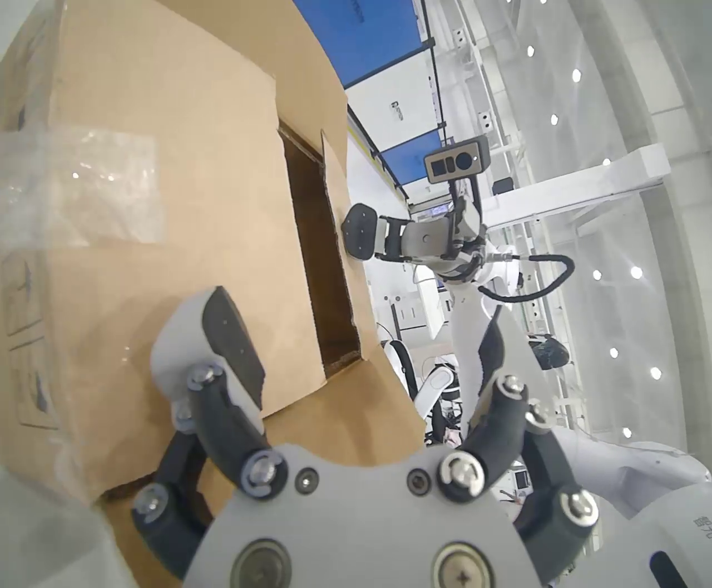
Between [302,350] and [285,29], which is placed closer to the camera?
[302,350]

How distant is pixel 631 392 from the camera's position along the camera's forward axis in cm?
518.2

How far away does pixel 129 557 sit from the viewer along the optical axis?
0.257 feet

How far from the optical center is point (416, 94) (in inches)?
119.97

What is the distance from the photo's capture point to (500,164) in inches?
226.55

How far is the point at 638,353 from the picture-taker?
5075 millimetres

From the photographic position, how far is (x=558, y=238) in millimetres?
5697

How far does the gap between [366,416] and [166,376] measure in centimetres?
18.3

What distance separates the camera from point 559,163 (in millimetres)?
5277

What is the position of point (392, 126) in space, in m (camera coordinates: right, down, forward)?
(0.393, -2.262, 3.527)

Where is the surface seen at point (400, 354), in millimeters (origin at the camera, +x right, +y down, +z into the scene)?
(295, 483, 2126)

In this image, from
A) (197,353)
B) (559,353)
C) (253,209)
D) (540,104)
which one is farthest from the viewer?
(540,104)

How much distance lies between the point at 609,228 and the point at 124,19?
7.487m

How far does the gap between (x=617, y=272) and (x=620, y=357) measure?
176.6 centimetres

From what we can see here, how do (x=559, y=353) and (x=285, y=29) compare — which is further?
(x=559, y=353)

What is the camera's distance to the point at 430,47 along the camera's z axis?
246.0 cm

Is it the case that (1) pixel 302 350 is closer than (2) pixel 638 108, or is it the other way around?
(1) pixel 302 350

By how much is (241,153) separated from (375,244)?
0.521 feet

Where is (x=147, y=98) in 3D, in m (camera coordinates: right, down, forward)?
(-0.100, -0.090, 0.114)

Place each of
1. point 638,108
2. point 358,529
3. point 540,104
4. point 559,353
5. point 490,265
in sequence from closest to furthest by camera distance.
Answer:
point 358,529, point 490,265, point 559,353, point 638,108, point 540,104

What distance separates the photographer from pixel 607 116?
4626 millimetres

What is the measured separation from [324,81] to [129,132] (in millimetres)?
277
